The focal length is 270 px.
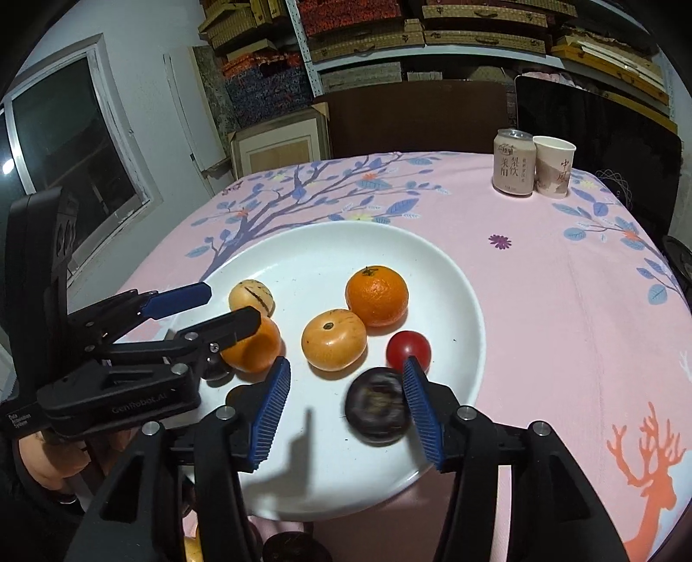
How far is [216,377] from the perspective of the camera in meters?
0.181

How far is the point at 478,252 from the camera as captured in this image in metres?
0.247

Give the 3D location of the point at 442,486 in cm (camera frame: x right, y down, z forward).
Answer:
(5.5, 11.1, 11.8)

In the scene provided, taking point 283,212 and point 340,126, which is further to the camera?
point 340,126

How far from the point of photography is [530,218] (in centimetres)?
26.8

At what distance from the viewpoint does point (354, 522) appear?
0.369 feet

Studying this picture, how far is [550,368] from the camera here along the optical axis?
146mm

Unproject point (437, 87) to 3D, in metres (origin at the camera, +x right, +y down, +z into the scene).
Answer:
(0.381, -0.883, 0.828)

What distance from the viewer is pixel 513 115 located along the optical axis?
76.6cm

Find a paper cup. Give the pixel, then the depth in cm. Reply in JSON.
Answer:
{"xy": [553, 166], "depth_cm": 25.7}

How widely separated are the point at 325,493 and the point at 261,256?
0.228 meters

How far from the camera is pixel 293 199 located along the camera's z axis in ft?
1.407

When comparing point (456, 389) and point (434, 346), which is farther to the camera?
point (434, 346)

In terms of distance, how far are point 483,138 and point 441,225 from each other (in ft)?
3.196

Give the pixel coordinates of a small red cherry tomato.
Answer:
(408,349)

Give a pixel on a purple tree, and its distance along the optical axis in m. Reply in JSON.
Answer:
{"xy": [298, 193], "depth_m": 0.444}

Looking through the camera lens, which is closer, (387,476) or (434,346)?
(387,476)

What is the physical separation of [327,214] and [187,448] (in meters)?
0.344

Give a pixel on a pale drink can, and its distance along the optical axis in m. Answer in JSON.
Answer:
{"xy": [514, 161], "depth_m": 0.274}

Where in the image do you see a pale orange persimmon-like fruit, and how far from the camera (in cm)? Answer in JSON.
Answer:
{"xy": [334, 339], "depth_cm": 16.6}

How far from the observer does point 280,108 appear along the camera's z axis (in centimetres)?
119.8

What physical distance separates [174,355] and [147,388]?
22 millimetres
